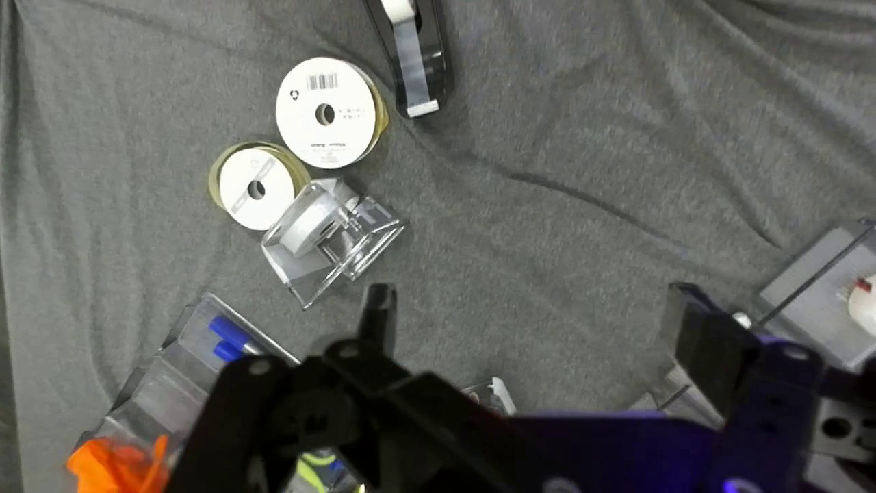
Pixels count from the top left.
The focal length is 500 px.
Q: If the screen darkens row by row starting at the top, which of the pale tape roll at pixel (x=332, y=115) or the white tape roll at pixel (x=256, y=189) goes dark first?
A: the pale tape roll
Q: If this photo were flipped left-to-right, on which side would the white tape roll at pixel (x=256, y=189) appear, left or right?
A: right
